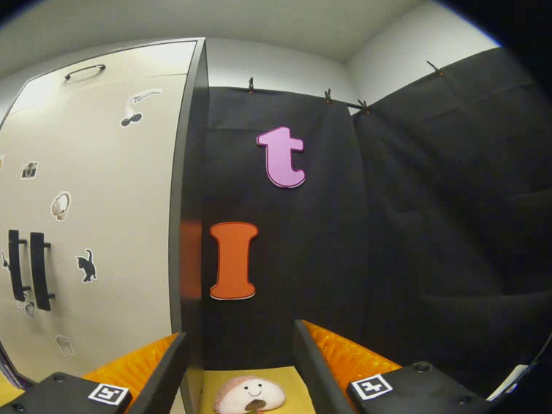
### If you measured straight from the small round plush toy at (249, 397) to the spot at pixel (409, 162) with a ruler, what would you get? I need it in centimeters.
108.4 centimetres

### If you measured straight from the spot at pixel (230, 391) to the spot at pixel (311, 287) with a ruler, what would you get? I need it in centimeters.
52.6 centimetres

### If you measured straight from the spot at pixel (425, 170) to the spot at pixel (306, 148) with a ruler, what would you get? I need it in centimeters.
52.0 centimetres

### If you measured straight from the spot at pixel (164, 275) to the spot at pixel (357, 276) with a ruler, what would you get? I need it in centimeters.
81.7 centimetres

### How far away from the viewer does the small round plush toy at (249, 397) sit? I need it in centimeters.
43.5 centimetres

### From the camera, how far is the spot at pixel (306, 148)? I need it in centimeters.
100.2 centimetres

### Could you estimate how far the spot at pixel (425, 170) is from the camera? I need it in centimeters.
77.8 centimetres

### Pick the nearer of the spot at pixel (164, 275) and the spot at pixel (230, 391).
the spot at pixel (164, 275)

